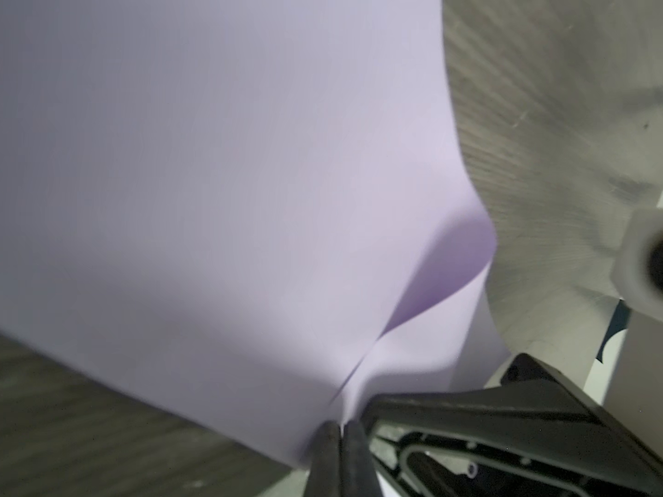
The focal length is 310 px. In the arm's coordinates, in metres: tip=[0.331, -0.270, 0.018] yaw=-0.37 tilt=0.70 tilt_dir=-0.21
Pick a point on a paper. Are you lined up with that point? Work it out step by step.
Paper: at (178, 192)
Going straight down, the gripper lands at: (323, 431)
Error right in the image ≈ -0.032 m
Error up in the image ≈ 0.074 m
Image right, in the arm's axes = (cos(yaw), sin(yaw)) = (cos(-0.37), sin(-0.37)) = (0.932, -0.362)
Image up, in the arm's axes = (-sin(yaw), cos(yaw)) = (0.362, 0.932)
Move = error right × image right + error up × image up = -0.032 × (0.932, -0.362) + 0.074 × (0.362, 0.932) = (-0.003, 0.081) m
Goal = tip + move = (0.331, -0.270) + (-0.003, 0.081) = (0.328, -0.189) m
Distance to move = √((-0.003)² + 0.081²) = 0.081 m
Lined up (within 0.02 m)? 0.081 ≥ 0.02, so no
